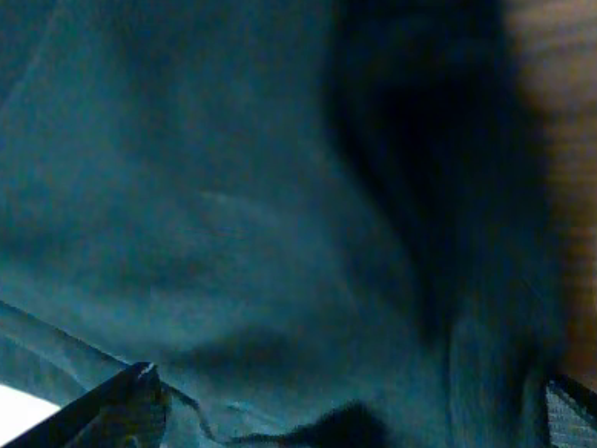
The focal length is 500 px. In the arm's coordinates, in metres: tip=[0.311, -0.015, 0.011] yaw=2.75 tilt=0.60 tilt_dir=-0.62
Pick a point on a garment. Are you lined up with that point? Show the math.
Garment: pixel (123, 214)
Where the gripper would land, going straight down: (385, 348)
Offset right in the picture ≈ -0.091 m
Offset up in the picture ≈ 0.014 m
Picture right, in the arm's axes = (cos(yaw), sin(yaw)) = (cos(2.75), sin(2.75)) = (-0.924, 0.382)
Picture up, in the arm's axes = (-sin(yaw), cos(yaw)) = (-0.382, -0.924)
Move = offset right · picture right + offset up · picture up = -0.091 · (-0.924, 0.382) + 0.014 · (-0.382, -0.924) = (0.079, -0.048) m
Target = tip + move = (0.311, -0.015) + (0.079, -0.048) = (0.390, -0.063) m
Length of the move = √(0.079² + (-0.048)²) = 0.092 m
Lined up (within 0.02 m)? 0.092 ≥ 0.02, so no
